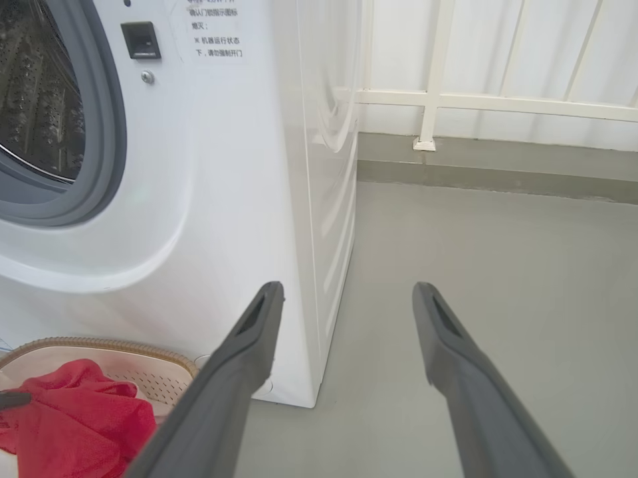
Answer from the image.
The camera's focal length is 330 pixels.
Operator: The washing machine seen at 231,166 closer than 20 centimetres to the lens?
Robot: Nope
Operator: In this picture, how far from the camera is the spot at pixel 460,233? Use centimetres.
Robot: 85.0
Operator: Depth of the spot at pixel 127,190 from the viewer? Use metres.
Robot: 0.313
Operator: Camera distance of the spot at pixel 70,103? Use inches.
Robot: 25.4
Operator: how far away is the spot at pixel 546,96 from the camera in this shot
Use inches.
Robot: 42.1
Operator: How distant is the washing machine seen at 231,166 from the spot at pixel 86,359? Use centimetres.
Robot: 35.4
